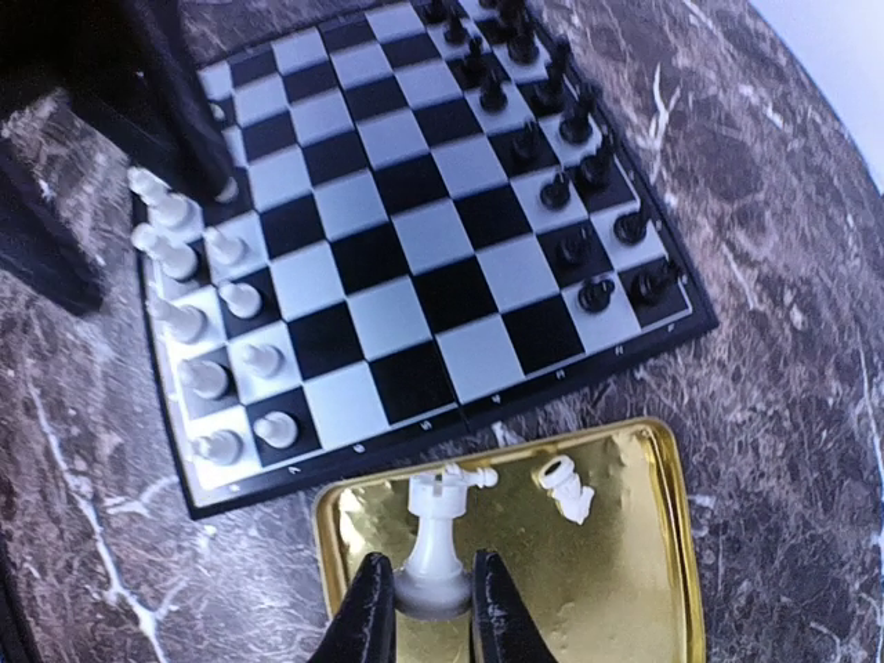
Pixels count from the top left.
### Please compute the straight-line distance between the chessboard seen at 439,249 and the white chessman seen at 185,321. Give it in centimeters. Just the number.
12.9

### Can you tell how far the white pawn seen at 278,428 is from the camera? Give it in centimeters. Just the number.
20.0

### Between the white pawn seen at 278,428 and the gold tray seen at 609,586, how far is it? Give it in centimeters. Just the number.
17.6

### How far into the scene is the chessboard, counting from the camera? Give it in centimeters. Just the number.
22.4

